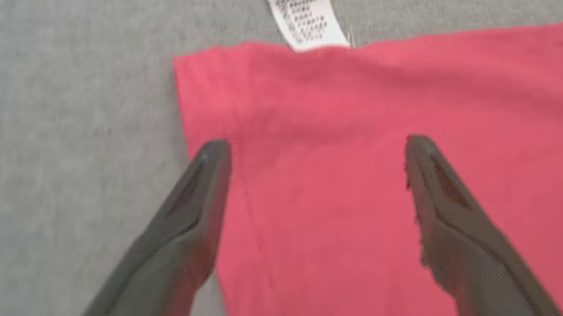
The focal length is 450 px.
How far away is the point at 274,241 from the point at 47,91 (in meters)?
0.089

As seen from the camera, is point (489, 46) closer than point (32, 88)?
No

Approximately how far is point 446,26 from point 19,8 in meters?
0.173

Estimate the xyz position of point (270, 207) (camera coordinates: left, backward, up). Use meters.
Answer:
(0.003, -0.159, -0.017)

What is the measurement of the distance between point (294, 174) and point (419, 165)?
7.6 cm

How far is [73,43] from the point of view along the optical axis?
157mm

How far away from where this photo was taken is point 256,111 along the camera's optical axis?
16.1 cm

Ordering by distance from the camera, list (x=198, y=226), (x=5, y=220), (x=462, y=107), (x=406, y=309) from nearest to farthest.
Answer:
(x=198, y=226)
(x=5, y=220)
(x=406, y=309)
(x=462, y=107)

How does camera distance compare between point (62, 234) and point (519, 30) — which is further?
point (519, 30)

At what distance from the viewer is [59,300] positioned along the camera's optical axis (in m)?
0.138

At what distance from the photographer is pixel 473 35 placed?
0.199 m

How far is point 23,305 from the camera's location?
13.6 centimetres

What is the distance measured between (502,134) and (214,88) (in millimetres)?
126

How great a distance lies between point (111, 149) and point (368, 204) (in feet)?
0.299

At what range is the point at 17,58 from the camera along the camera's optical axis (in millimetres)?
152

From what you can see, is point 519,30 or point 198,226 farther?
point 519,30

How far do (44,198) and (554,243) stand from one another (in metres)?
0.192

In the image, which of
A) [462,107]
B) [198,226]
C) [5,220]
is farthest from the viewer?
[462,107]

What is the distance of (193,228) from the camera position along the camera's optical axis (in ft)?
0.281

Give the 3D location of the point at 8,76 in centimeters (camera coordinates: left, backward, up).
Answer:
(8.8, -14.9, 2.7)

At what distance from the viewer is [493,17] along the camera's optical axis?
21.2 cm

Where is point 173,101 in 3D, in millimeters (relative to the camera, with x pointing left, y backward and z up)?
(37, -160, 20)

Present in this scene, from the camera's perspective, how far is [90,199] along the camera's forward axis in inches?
5.76
